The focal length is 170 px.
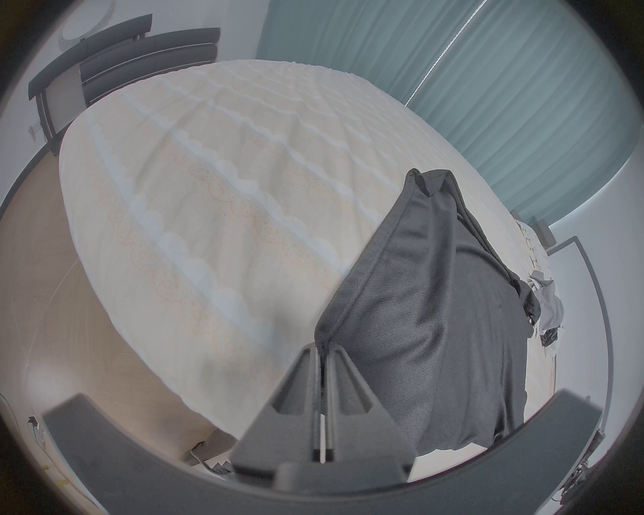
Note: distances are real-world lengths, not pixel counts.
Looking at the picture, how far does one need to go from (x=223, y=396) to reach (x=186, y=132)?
0.769ft

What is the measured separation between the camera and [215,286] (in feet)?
0.317

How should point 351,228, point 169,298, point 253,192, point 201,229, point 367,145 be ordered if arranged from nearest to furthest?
point 169,298 → point 201,229 → point 253,192 → point 351,228 → point 367,145

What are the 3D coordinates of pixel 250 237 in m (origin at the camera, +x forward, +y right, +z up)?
(0.116, -0.049, 0.014)

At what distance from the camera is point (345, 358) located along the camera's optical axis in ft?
0.239

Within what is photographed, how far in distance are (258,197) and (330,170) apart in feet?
0.284

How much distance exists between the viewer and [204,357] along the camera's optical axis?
0.266 feet

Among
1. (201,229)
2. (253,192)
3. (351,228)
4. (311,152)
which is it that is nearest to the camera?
(201,229)

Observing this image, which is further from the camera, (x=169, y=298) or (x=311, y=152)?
(x=311, y=152)

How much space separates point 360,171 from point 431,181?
0.498 ft

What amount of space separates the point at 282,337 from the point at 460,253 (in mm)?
255

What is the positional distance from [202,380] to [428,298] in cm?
18.6

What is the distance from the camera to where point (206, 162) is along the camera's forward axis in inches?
4.90

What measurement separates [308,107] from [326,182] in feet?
0.632

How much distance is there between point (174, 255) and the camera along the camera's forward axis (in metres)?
0.093

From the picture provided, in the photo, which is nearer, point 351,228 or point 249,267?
point 249,267

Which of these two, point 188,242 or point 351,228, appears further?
point 351,228

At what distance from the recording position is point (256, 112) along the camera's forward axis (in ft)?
0.588

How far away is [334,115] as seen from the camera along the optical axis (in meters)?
0.254

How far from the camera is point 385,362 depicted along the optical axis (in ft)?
0.356

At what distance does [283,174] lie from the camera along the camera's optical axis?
0.485ft

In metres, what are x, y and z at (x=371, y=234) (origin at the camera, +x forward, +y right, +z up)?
(0.158, 0.047, 0.021)

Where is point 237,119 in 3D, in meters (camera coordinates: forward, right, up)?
(0.161, -0.100, 0.164)
